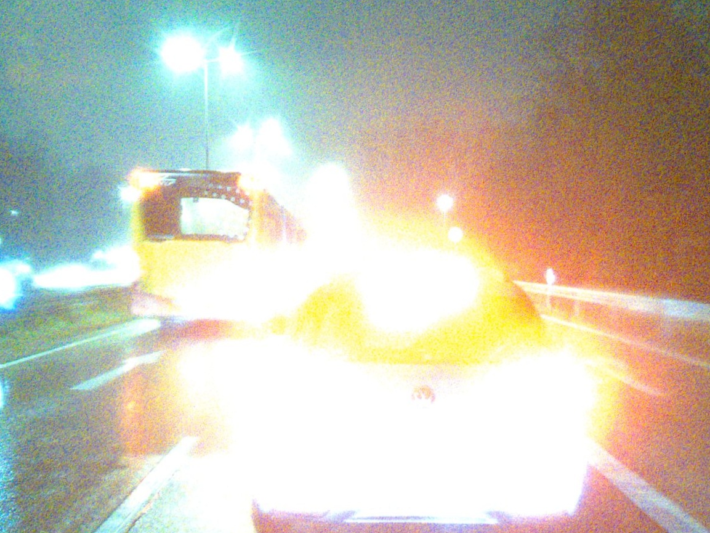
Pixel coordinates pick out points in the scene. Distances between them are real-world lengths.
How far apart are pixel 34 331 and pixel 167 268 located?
305 cm

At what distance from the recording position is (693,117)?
940 inches

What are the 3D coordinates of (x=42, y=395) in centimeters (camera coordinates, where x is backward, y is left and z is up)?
(-1108, 344, -135)

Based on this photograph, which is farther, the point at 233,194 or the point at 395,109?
the point at 233,194

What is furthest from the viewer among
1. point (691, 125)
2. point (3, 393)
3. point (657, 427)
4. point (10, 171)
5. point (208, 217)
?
point (691, 125)

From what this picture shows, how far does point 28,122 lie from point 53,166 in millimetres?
773

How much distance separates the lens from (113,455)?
7.82 metres

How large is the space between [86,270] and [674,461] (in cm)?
6360

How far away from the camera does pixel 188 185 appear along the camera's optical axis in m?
18.7

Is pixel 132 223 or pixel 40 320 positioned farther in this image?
pixel 40 320

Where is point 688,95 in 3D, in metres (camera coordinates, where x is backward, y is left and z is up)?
(-25.05, -8.48, 4.16)

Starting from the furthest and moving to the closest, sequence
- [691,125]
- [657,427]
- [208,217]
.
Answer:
[691,125] → [208,217] → [657,427]

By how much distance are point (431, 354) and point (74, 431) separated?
502cm

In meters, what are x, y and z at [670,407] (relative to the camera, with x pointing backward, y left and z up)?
(-10.65, -3.41, -1.45)

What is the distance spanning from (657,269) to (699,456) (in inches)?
1119

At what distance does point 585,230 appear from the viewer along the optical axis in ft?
158

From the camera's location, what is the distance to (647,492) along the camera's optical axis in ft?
22.0

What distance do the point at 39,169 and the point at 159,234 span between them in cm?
281

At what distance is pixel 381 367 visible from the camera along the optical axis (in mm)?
4676

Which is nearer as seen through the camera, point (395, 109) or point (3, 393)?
point (395, 109)

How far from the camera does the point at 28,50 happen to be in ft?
52.6

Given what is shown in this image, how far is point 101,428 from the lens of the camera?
29.5 ft

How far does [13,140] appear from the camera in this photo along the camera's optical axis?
53.2 feet
